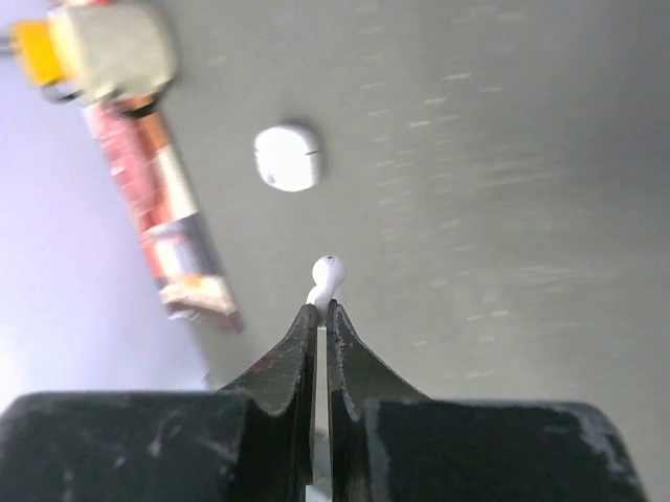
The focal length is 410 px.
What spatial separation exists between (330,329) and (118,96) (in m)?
0.401

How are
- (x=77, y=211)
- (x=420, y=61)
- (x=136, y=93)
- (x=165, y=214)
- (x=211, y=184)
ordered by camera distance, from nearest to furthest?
(x=420, y=61)
(x=136, y=93)
(x=211, y=184)
(x=165, y=214)
(x=77, y=211)

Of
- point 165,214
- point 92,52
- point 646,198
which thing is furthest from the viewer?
point 165,214

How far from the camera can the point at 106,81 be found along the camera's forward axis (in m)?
0.386

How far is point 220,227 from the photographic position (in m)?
0.489

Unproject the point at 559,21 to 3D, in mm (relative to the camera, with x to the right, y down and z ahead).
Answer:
(85, -88, 152)

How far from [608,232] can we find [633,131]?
4.1cm

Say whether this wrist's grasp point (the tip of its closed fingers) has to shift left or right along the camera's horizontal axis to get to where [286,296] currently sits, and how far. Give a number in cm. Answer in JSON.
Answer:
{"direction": "left", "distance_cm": 4.6}

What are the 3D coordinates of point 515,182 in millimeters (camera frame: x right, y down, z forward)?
(84, -33, 189)

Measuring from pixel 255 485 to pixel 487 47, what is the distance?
0.193 m

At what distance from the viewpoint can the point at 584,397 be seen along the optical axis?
0.662 ft

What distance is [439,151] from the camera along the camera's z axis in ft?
0.705

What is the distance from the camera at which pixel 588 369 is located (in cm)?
19.4

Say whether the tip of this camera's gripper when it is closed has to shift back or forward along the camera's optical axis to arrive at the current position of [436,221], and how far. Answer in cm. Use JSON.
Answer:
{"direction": "forward", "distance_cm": 8.5}

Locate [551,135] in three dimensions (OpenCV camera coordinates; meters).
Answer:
(0.090, -0.050, 0.170)

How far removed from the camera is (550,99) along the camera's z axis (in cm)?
16.5

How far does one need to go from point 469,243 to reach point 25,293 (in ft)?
2.608

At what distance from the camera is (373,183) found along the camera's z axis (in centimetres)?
26.2

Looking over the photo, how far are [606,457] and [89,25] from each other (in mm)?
472

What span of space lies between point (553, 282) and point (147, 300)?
0.794m

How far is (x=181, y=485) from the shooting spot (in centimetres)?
2.9

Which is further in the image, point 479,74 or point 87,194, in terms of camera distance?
point 87,194

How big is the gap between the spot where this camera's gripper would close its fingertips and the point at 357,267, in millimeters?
161

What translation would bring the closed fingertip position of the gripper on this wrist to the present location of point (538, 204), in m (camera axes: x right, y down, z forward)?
(0.096, -0.043, 0.035)

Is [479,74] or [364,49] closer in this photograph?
[479,74]

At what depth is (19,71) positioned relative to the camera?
0.746 metres

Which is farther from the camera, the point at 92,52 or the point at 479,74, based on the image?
the point at 92,52
